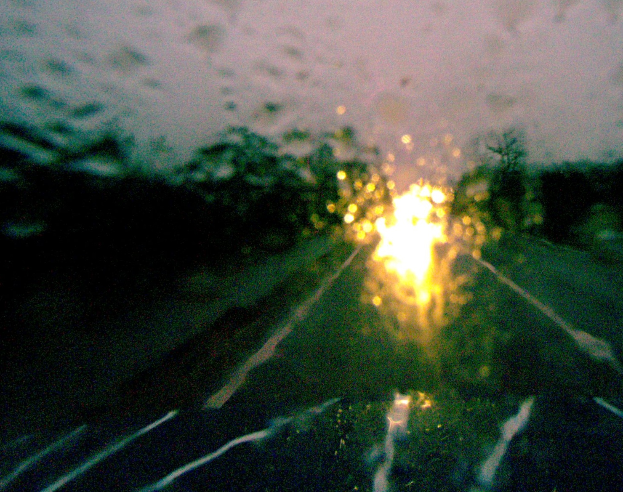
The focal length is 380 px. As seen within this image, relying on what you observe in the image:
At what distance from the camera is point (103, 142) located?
74067 millimetres

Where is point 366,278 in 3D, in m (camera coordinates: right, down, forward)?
(1.26, 0.73, 8.57)

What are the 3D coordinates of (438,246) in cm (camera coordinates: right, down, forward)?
(451, 7, 1306)

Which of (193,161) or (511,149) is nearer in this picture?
(511,149)

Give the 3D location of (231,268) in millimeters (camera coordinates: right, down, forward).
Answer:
(-2156, 625, 12056)

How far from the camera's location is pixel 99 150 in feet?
239

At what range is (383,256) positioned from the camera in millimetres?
11566

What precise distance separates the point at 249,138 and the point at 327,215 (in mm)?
37523

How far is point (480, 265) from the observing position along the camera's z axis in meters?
8.94

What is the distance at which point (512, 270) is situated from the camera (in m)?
8.20

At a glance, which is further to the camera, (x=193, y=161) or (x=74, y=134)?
(x=193, y=161)

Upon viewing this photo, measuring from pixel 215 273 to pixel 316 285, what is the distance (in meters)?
4.02

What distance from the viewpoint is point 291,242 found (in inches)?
752

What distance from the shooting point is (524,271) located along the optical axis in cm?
808

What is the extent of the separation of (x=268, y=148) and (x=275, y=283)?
6881 centimetres

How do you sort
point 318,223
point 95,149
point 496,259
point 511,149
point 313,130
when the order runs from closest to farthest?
point 496,259 → point 318,223 → point 511,149 → point 313,130 → point 95,149

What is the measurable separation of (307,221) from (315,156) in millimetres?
29730

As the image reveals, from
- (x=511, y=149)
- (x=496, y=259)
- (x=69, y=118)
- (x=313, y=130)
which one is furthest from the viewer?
(x=69, y=118)

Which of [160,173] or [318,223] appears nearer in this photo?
[318,223]

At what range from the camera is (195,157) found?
73.1 metres

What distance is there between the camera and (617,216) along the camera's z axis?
88.1ft

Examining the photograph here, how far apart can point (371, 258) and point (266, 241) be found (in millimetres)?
7385

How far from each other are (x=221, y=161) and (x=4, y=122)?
29020mm
